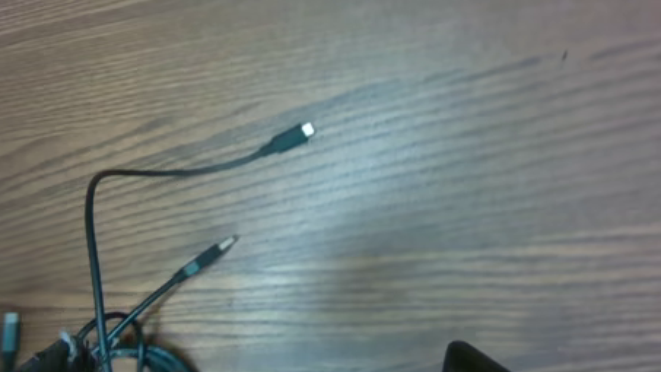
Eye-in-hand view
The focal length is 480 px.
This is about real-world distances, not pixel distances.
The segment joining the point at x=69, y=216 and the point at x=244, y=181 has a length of 0.140 m.
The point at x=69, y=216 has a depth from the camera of 0.341 m.
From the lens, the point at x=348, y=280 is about 0.327 m away.
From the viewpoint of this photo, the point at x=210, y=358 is 0.327 m away.
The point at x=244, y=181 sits 0.337 m from the camera.
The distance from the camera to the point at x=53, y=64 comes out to 0.353 m.
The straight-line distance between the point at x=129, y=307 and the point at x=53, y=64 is 0.201 m.
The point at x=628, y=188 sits 0.324 m from the camera.
